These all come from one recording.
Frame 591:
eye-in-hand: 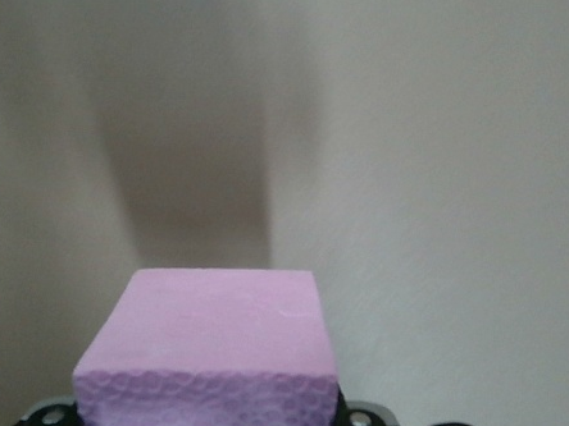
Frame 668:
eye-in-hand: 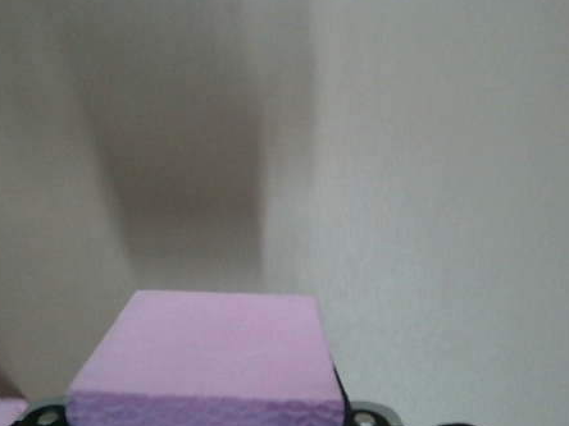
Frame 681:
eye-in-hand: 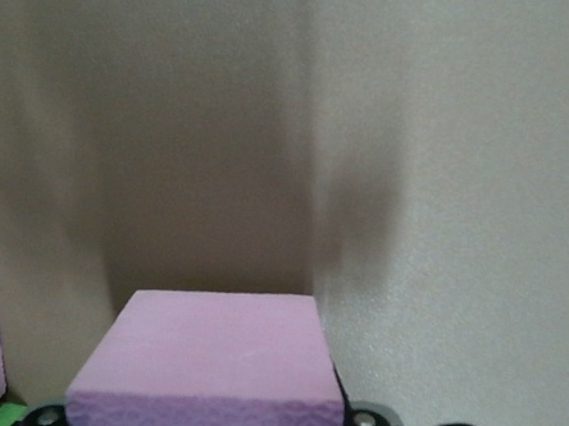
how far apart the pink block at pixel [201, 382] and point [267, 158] The distance is about 8 centimeters.
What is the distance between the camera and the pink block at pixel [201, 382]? I'd estimate 11 centimeters.
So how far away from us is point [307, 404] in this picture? Approximately 11 centimeters.
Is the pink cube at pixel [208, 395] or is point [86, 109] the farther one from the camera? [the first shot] It's point [86, 109].
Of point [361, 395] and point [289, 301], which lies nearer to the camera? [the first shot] Going with point [289, 301].
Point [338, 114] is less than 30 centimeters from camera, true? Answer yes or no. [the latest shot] yes
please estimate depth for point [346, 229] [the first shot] The camera is 24 centimeters from point [346, 229].
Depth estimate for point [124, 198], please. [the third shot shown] Estimated at 16 centimeters.
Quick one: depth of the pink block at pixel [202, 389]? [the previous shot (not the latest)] Maybe 11 centimeters.
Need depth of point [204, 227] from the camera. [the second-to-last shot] 23 centimeters.
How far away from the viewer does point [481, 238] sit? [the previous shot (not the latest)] Looks like 24 centimeters.
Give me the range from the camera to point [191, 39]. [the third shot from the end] Its depth is about 21 centimeters.
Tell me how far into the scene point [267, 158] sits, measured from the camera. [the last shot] 16 centimeters.
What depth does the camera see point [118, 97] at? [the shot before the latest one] 21 centimeters from the camera.
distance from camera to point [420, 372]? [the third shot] Estimated at 18 centimeters.
